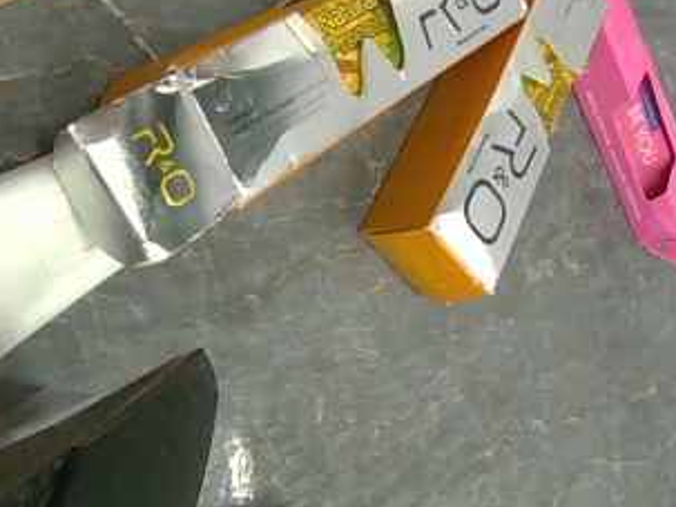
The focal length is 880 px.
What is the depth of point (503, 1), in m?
0.388
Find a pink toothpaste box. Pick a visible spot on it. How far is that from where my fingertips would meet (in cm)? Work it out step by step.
Where the fingertips would meet: pixel (449, 372), depth ≈ 14.9 cm
Pink toothpaste box: pixel (616, 90), depth ≈ 49.2 cm
Ahead = object depth - fingertip depth = 49.2 - 14.9 = 34.3 cm
Right of the fingertips ≈ 9.1 cm
Down from the fingertips ≈ -11.5 cm
Total distance = √(ahead² + right² + down²) = √(34.3² + 9.1² + (-11.5)²) = 37.3 cm
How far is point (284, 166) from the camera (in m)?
0.293
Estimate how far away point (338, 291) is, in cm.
36.0
